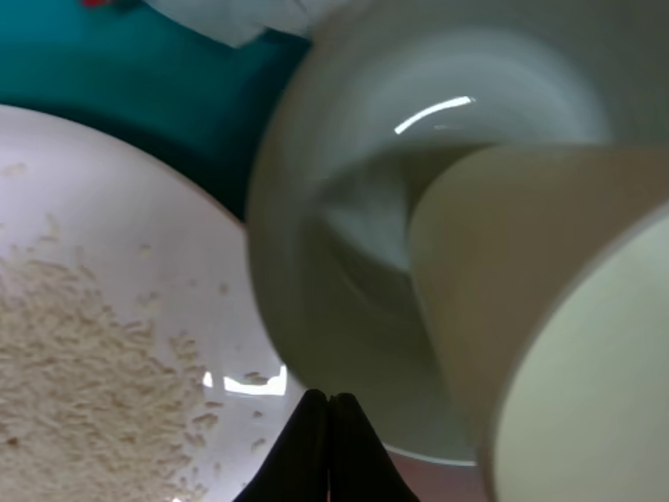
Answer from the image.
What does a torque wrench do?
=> It tightens a bolt or nut to a set amount of torque.
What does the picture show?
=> A pale cup is tilted over a grey bowl, next to a plate scattered with rice-like grains.
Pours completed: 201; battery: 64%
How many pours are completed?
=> 201 pours have been completed.
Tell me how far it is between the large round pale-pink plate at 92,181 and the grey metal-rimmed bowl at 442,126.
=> 4.0 in
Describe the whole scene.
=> A pale plate with small rice-like grains sits on the left, beside a shiny grey bowl with a cream cup tilted over it. Behind them is a teal surface with something white and crumpled at the top. Dark gripper tips poke in at the bottom.
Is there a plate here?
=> Yes, there is.
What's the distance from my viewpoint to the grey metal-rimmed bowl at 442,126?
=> 5.2 in
